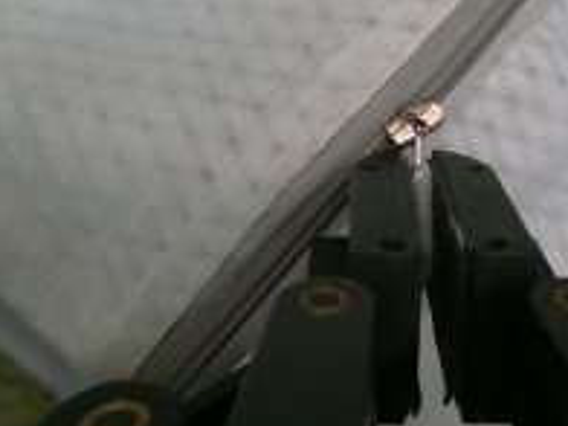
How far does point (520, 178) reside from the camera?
0.455ft

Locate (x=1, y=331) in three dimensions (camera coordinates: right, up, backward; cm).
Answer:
(-4.9, -2.1, -11.9)

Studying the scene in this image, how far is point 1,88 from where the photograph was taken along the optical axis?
0.137 meters

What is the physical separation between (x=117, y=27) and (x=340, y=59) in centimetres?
4.9

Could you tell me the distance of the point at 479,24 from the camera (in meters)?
0.143

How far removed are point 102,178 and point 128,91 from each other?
1.9 centimetres

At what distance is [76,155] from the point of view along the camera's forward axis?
134mm

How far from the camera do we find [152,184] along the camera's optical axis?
0.428ft

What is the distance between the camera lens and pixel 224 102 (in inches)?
5.37

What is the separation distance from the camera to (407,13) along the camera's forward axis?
0.458ft

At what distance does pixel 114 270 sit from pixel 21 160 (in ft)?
0.106

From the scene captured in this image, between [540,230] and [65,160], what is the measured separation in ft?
0.336

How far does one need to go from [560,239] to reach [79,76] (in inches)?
4.37

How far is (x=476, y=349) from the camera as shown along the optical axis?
7.3 centimetres

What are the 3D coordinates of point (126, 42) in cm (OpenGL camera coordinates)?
(-3.3, 3.7, -14.1)

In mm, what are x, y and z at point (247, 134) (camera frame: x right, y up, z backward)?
(-7, 16, -131)

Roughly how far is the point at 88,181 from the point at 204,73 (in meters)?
0.033

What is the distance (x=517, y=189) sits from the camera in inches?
5.40
